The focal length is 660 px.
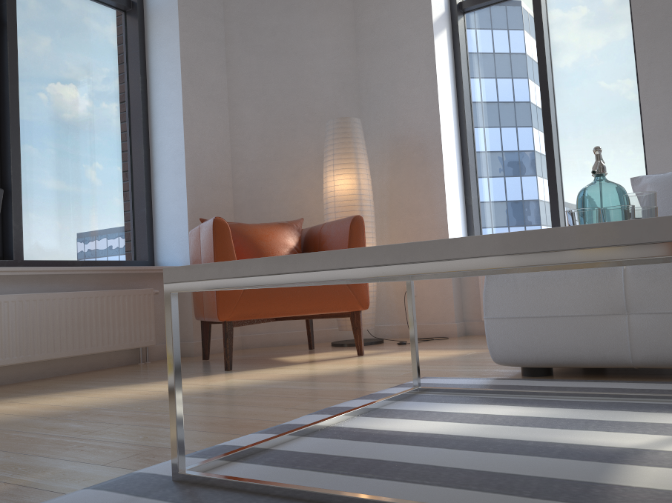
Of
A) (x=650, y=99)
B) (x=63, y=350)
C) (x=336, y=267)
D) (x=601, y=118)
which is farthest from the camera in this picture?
(x=601, y=118)

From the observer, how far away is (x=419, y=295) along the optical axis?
4698 millimetres

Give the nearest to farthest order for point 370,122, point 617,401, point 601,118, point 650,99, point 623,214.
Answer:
1. point 623,214
2. point 617,401
3. point 650,99
4. point 601,118
5. point 370,122

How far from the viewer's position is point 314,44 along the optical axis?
496cm

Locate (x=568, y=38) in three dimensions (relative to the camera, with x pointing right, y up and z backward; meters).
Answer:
(1.64, 1.51, -4.59)

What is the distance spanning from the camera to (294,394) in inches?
96.6

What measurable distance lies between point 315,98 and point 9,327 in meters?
2.66

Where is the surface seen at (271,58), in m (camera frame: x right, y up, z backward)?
(-0.48, 1.44, -4.89)

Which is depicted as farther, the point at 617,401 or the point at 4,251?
the point at 4,251

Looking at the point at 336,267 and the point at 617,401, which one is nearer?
the point at 336,267

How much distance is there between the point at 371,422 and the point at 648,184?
191cm

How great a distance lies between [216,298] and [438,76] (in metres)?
2.40

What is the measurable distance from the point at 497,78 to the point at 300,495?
14.1ft

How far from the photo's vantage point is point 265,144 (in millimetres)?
4839

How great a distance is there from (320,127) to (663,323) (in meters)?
3.23

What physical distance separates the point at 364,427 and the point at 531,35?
12.7ft

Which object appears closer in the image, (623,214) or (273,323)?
(623,214)

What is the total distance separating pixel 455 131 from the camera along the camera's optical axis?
4833mm

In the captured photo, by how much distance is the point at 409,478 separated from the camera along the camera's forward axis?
125 centimetres

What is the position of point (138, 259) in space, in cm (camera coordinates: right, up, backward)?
(-136, -6, -457)

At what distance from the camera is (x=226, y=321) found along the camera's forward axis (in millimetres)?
3375

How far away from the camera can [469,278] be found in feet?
15.2

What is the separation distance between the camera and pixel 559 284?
7.71ft
